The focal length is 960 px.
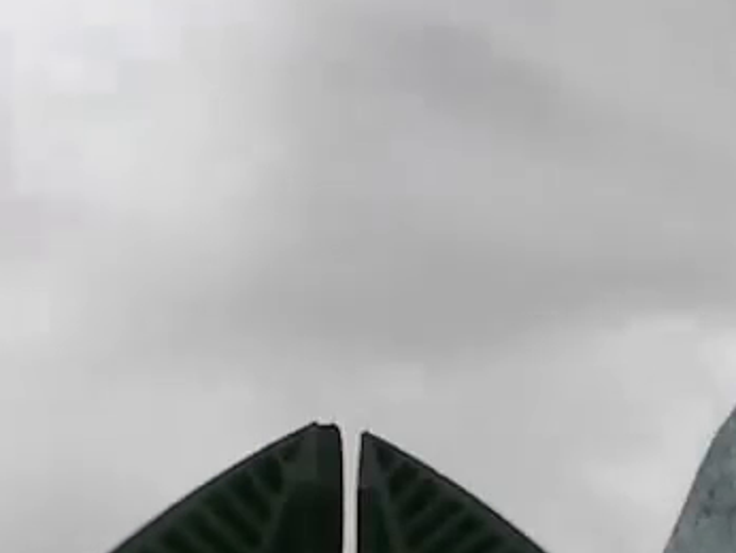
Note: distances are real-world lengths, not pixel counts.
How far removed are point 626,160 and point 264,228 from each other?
73mm

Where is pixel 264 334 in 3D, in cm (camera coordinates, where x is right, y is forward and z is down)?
(-2.1, 19.4, 1.2)

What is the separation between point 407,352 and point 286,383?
1.01 inches

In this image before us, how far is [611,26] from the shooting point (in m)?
0.181

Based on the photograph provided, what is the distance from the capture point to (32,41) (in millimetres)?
178

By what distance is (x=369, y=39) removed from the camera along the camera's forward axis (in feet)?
0.591

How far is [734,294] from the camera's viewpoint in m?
0.197

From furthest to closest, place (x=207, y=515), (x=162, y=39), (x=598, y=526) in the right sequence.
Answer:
(x=598, y=526) → (x=162, y=39) → (x=207, y=515)

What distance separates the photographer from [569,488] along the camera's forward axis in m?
0.205

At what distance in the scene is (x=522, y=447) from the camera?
0.203m

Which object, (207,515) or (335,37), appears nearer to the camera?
(207,515)

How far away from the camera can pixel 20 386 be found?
19.5 cm

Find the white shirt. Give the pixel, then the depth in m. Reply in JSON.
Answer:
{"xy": [286, 194], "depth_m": 0.187}

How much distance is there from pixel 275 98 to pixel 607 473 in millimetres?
105

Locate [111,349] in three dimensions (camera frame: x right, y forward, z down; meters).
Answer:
(-0.051, 0.194, 0.015)

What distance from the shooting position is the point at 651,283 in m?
0.195

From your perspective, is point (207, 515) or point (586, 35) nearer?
point (207, 515)

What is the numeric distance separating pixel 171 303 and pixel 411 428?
0.056 metres
